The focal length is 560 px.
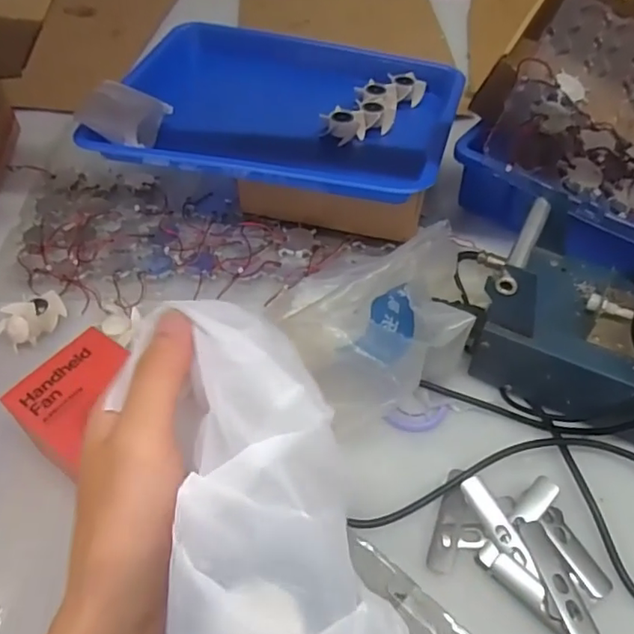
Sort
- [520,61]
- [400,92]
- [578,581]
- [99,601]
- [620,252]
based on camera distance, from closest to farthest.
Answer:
[99,601] < [578,581] < [620,252] < [520,61] < [400,92]

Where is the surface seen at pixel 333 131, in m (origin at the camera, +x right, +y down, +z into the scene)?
(0.016, -0.178, 0.541)

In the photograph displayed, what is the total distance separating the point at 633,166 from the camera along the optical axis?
48.8cm

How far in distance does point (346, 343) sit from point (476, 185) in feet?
0.873

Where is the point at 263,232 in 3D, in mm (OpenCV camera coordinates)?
(-55, -87, 579)

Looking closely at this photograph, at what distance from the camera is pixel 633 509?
404 mm

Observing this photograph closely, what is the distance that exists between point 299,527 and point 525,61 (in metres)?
0.490

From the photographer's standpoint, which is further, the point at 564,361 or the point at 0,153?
the point at 0,153

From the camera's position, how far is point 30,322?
500mm

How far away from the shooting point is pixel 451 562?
1.274 ft

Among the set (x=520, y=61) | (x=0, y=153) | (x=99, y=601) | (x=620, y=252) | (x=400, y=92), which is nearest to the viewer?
(x=99, y=601)

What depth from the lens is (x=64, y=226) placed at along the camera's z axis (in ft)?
1.924

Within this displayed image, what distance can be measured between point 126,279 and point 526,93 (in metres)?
0.410

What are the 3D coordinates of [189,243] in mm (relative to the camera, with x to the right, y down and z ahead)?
(-130, -75, 574)

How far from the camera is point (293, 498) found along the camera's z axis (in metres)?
0.186

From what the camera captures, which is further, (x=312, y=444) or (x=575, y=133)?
(x=575, y=133)

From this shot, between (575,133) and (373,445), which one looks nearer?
(373,445)

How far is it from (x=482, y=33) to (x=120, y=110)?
22.96 inches

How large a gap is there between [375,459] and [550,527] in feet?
0.428

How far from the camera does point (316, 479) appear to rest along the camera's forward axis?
0.195 metres

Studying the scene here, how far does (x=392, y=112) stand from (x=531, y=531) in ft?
1.306

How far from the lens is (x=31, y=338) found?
49.5 cm

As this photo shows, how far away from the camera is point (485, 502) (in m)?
0.401
